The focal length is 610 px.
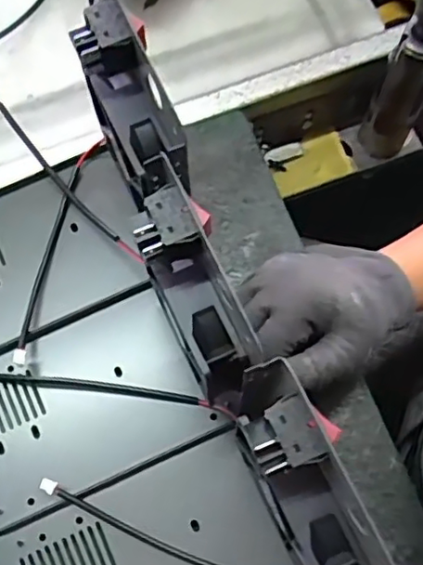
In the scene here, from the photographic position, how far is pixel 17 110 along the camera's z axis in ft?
1.713

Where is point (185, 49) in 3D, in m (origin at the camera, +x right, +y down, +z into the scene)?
(-0.023, -0.192, 0.540)

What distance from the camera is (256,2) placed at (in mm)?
556

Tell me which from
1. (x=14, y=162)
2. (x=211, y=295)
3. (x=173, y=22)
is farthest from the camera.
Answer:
(x=173, y=22)

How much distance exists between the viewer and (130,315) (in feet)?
1.391

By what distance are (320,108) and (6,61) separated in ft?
0.888

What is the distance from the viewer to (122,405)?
413mm

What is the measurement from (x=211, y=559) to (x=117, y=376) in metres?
0.137

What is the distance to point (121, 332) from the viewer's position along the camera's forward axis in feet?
1.396

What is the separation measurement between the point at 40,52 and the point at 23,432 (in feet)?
1.059

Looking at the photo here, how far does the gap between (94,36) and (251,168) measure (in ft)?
0.609

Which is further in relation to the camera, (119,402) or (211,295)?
(119,402)

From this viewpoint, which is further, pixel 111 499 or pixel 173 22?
pixel 173 22

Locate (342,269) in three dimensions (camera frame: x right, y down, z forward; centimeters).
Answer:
(8.6, -0.8, 40.9)

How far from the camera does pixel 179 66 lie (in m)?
0.530

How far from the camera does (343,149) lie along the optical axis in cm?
58.6

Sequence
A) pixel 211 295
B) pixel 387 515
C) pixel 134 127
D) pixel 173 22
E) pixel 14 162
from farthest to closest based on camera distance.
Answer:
pixel 173 22 → pixel 14 162 → pixel 387 515 → pixel 134 127 → pixel 211 295

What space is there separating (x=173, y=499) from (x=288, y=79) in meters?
0.342

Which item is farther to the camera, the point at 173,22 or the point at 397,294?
the point at 173,22

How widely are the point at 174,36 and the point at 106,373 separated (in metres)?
0.293

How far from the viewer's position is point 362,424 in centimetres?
41.7

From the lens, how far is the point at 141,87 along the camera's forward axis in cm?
36.1

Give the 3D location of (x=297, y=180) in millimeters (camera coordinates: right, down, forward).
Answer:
(76, -89, 564)
